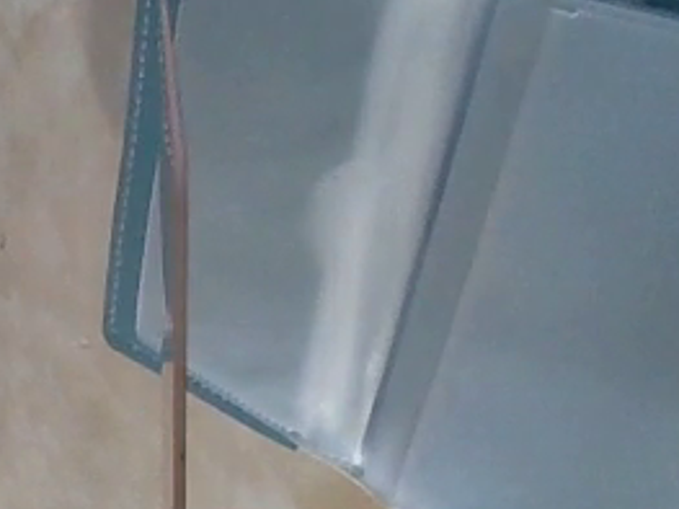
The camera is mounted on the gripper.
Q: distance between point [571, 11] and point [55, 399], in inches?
7.6

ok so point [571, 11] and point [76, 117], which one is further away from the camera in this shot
point [76, 117]

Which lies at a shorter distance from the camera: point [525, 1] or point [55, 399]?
point [525, 1]

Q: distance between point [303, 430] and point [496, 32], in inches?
3.6

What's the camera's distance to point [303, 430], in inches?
8.6

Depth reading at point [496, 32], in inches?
7.1

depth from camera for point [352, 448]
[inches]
8.1

